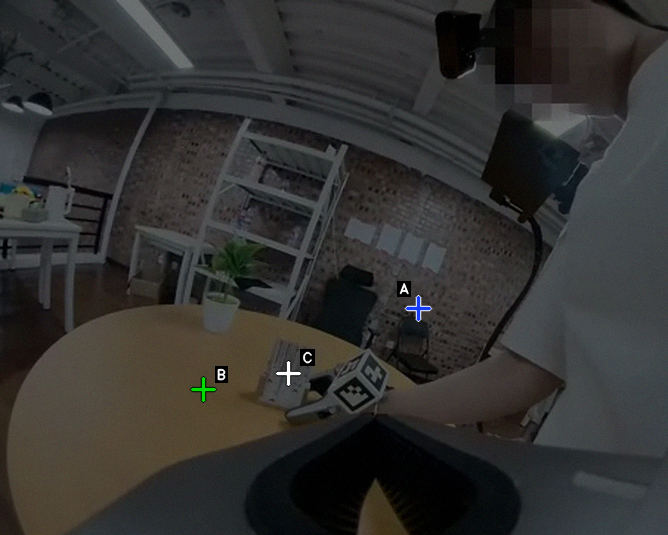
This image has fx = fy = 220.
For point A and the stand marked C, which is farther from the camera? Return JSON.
{"answer": "point A"}

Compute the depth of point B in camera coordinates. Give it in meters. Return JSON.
{"answer_m": 0.40}

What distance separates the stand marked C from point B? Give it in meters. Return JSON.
{"answer_m": 0.19}

